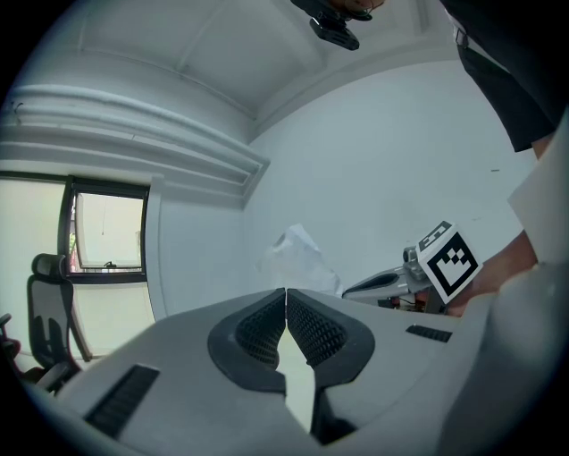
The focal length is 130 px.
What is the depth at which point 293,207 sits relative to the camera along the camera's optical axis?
1169mm

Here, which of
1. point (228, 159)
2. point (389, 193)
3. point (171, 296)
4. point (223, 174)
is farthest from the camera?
point (223, 174)

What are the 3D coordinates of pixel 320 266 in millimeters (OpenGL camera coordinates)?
(61, -65, -222)

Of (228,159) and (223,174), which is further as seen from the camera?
(223,174)

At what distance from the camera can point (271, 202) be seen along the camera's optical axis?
1.338 meters

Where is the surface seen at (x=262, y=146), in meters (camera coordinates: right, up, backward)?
(-0.271, 0.990, -1.471)

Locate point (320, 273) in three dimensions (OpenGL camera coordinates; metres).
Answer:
(0.061, -0.078, -0.220)

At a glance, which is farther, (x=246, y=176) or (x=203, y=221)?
(x=246, y=176)

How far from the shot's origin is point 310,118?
3.545 feet

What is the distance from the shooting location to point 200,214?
4.051 ft

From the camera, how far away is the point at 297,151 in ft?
3.805

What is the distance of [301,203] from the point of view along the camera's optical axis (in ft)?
3.682

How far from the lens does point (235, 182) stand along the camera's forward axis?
1.606 metres

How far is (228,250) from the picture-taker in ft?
4.726

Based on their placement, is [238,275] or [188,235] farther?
[238,275]

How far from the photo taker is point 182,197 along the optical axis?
1.101 m

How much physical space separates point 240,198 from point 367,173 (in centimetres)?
141.5

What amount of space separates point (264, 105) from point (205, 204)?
1837 mm

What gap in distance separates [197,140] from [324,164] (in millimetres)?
1083

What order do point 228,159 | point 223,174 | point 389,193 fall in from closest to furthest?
point 389,193 < point 228,159 < point 223,174

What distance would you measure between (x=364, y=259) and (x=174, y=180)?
172.8 cm

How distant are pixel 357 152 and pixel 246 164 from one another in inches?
43.41

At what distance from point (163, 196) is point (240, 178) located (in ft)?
3.089
